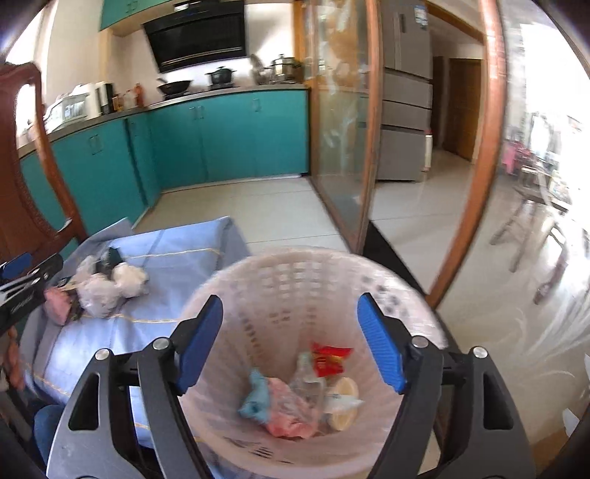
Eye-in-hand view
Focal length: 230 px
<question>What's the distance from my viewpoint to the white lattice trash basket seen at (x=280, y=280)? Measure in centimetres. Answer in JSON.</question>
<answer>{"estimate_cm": 31}</answer>
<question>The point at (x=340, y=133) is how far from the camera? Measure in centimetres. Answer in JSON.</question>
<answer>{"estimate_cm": 104}</answer>
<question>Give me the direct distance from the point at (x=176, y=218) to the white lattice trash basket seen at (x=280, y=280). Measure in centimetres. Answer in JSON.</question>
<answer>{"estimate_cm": 134}</answer>
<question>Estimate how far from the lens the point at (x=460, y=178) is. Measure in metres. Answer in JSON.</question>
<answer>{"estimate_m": 2.17}</answer>
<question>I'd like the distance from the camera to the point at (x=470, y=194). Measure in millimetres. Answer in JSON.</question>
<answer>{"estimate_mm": 338}</answer>
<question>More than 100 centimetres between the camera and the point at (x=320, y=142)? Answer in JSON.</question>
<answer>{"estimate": true}</answer>
